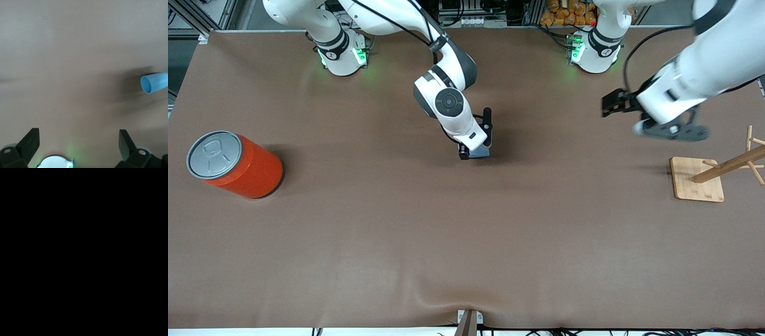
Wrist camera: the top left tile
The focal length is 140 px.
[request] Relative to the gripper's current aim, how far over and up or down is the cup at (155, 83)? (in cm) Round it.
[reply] Right: 27 cm, then up: 4 cm
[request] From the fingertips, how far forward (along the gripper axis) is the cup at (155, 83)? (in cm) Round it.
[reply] 35 cm
